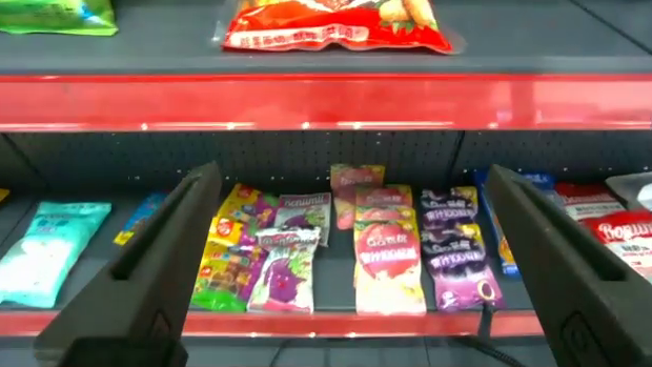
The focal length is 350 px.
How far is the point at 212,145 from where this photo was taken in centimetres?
66.7

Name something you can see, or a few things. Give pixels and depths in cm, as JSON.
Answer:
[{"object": "red bags", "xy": [335, 22], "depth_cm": 26.1}]

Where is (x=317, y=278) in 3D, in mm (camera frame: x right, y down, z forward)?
(-14, 159, 579)

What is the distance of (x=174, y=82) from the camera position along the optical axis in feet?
0.816

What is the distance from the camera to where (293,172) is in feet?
2.345

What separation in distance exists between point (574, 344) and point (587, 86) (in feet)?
0.766

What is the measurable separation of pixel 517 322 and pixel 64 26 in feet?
2.256

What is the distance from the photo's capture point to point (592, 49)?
0.269 meters

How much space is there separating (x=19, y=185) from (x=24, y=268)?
0.235 m

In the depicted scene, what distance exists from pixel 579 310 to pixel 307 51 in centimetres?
23.9

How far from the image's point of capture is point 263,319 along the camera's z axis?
0.540m

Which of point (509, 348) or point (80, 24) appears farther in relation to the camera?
point (509, 348)

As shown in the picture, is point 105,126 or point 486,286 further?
point 486,286

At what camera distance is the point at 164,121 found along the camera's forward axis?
0.847ft

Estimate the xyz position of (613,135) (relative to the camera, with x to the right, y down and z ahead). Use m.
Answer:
(0.559, -0.094, 0.668)

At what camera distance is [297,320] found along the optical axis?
54.1 centimetres

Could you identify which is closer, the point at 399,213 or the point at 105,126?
the point at 105,126

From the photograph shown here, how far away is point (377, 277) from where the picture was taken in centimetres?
56.4
